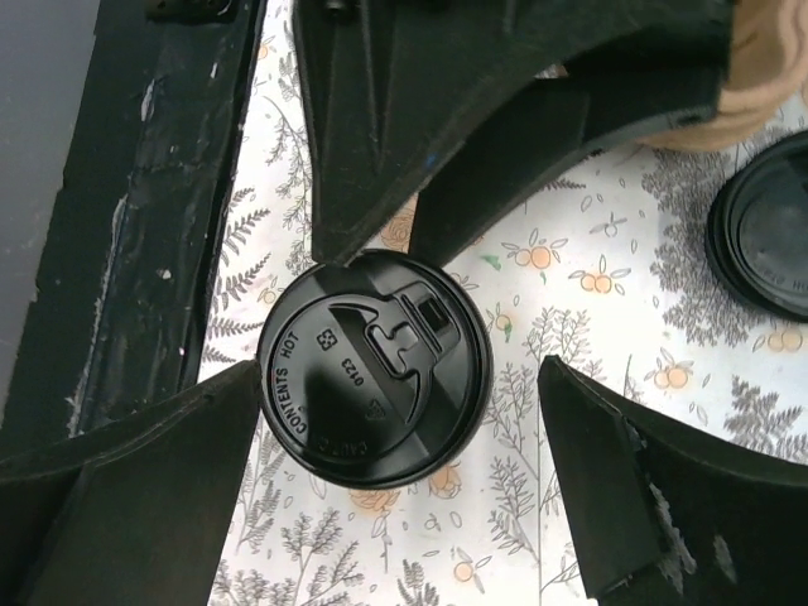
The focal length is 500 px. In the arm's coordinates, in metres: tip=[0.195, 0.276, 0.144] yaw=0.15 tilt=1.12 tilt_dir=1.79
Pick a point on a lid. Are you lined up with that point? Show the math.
Lid: pixel (374, 347)
Going straight down, the gripper lands at: (410, 379)
Gap right in the picture ≈ -0.012 m
Gap up in the picture ≈ 0.011 m
Picture right, in the arm's axes = (cos(yaw), sin(yaw)) = (cos(0.15), sin(0.15)) = (0.989, 0.149)
Picture up, in the arm's axes = (-sin(yaw), cos(yaw)) = (-0.149, 0.989)
Move = gap right × picture right + gap up × picture up = -0.012 × (0.989, 0.149) + 0.011 × (-0.149, 0.989) = (-0.014, 0.009) m
Goal = tip + move = (0.195, 0.276) + (-0.014, 0.009) = (0.181, 0.285) m
Distance to move = √((-0.014)² + 0.009²) = 0.017 m
Lined up (within 0.02 m)? 0.017 < 0.02, so yes
